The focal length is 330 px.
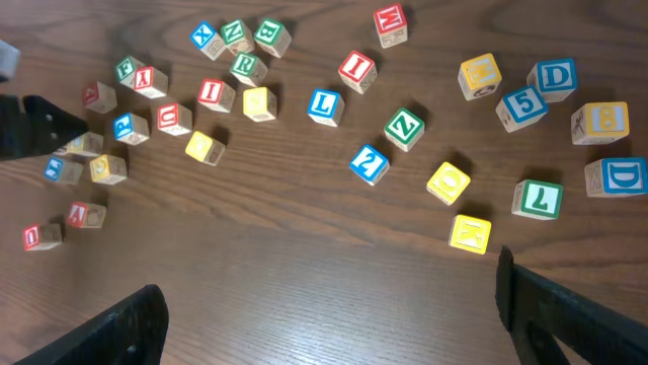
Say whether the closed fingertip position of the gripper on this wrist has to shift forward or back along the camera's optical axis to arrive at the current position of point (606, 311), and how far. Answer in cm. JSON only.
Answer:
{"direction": "back", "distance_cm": 2.9}

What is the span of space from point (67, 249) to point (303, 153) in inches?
14.98

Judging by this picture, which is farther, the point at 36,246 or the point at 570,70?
the point at 36,246

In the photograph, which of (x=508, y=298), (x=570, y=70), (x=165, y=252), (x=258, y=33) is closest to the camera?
(x=508, y=298)

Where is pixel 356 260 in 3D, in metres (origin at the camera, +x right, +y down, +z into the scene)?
(0.039, 0.085, 0.354)

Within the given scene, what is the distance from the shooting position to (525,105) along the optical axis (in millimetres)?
303

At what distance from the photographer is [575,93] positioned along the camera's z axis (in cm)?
32.0

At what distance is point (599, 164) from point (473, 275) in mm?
147

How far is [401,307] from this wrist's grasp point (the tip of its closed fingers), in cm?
27.0

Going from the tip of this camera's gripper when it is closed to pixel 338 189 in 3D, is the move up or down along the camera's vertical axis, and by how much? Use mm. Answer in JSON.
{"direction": "up", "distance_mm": 25}

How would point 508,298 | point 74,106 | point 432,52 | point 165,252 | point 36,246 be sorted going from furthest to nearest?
point 74,106 → point 36,246 → point 165,252 → point 432,52 → point 508,298

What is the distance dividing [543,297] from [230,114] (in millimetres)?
407

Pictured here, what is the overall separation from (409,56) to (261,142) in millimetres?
201

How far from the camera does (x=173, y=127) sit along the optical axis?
0.417 meters

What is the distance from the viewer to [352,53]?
0.359 meters

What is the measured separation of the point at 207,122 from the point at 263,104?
102 mm

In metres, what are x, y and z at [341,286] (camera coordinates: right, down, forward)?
(0.023, 0.114, 0.354)

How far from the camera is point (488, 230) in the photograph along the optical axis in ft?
0.970

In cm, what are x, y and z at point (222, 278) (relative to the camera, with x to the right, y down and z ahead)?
(-11.9, 11.8, 39.6)

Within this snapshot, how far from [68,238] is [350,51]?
477 mm

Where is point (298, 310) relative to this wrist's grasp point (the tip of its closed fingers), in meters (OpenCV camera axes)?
(-0.025, 0.109, 0.269)

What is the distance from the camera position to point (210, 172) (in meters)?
0.423

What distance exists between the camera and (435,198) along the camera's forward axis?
341mm

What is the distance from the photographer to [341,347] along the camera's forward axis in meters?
0.344

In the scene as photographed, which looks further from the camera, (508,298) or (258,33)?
(258,33)

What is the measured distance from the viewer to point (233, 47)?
41.5 cm

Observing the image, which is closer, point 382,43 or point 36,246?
point 382,43
